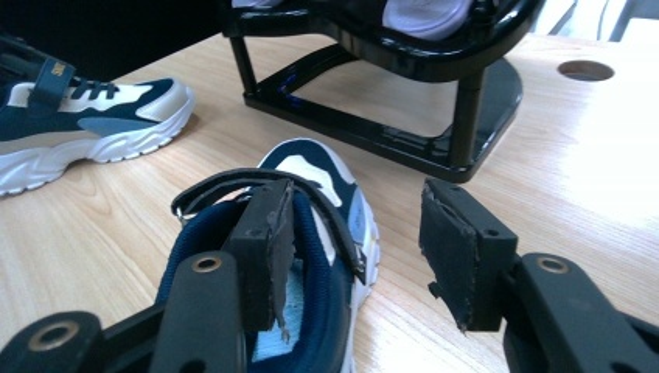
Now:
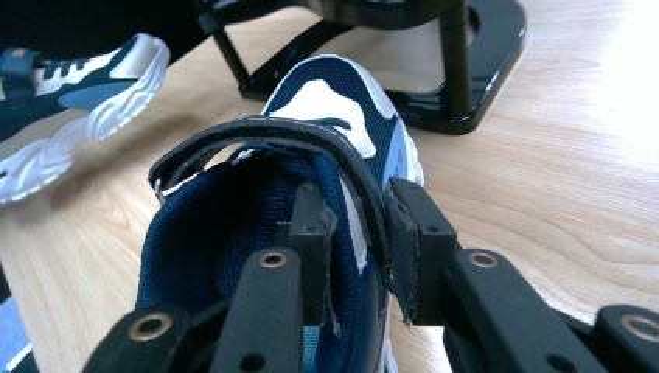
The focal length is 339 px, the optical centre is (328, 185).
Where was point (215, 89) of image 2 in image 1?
[217, 89]
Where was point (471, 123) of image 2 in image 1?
[467, 175]
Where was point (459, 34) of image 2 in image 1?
[474, 97]
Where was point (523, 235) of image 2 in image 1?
hidden
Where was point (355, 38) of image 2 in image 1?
[363, 69]
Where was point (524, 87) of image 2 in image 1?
[515, 150]
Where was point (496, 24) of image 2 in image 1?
[496, 86]
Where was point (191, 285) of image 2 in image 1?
hidden
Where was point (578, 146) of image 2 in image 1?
[558, 214]
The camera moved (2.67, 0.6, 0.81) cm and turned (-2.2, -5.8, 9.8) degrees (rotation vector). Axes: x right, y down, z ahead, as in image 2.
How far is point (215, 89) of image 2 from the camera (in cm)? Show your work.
Same point in image 1: (217, 89)
Lens distortion: small
With the camera's turn undone = (217, 89) rotated by (2.2, 5.8, -9.8) degrees = (237, 95)
Disparity in x = 237 − 215 = 22 px
Pixels from centre = 237 − 328 = -91 px
Depth = (focal length × move right − pixels from centre × move ahead) ÷ disparity = (339 × 2.67 − (-91) × 0.81) ÷ 22 = (905.13 − (-73.71)) ÷ 22 = 978.84 ÷ 22 = 44.5 cm
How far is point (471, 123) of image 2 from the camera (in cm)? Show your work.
Same point in image 1: (467, 175)
Lens distortion: small
With the camera's turn undone = (467, 175) rotated by (2.2, 5.8, -9.8) degrees = (504, 133)
Disparity in x = 504 − 471 = 33 px
Pixels from centre = 504 − 328 = 176 px
Depth = (focal length × move right − pixels from centre × move ahead) ÷ disparity = (339 × 2.67 − 176 × 0.81) ÷ 33 = (905.13 − 142.56) ÷ 33 = 762.57 ÷ 33 = 23.1 cm
